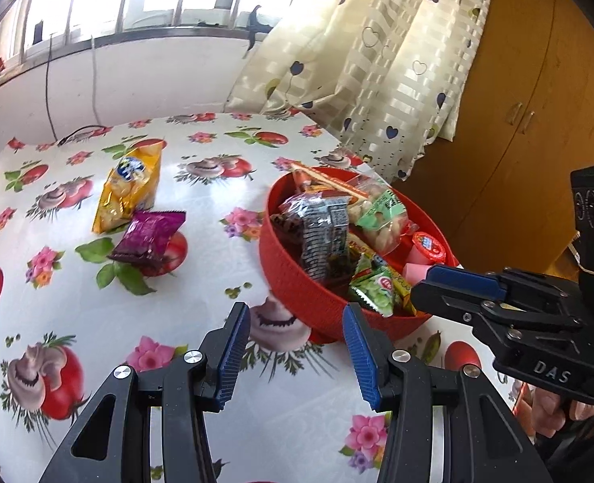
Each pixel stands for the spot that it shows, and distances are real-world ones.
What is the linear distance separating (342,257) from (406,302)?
77mm

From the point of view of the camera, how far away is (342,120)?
2.193ft

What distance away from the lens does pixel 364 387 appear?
76 mm

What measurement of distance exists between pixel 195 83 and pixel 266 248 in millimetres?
524

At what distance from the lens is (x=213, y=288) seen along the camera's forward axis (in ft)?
0.68

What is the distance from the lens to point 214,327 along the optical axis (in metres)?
0.18

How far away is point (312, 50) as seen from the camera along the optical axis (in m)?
0.52

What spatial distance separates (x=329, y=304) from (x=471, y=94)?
99.9 centimetres

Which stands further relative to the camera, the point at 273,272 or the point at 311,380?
the point at 273,272

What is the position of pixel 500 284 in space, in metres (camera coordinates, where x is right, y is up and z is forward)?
(0.137, -0.028, 0.123)

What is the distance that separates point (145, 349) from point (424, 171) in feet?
3.54

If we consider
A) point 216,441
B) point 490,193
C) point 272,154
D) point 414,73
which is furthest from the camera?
point 490,193

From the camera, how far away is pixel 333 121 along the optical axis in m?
0.69

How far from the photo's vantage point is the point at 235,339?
90 mm

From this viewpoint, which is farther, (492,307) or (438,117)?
(438,117)

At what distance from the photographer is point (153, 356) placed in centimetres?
14.8

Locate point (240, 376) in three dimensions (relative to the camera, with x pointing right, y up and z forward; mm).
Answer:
(-42, -99, 159)

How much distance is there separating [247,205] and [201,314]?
15.4 cm

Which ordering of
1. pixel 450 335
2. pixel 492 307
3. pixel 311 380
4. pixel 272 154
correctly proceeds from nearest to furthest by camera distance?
1. pixel 492 307
2. pixel 311 380
3. pixel 450 335
4. pixel 272 154

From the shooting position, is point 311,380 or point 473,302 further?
point 311,380

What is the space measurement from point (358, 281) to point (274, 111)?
1.843ft

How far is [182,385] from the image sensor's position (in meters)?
0.06

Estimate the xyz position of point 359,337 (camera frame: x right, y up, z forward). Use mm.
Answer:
(25, -38, 90)
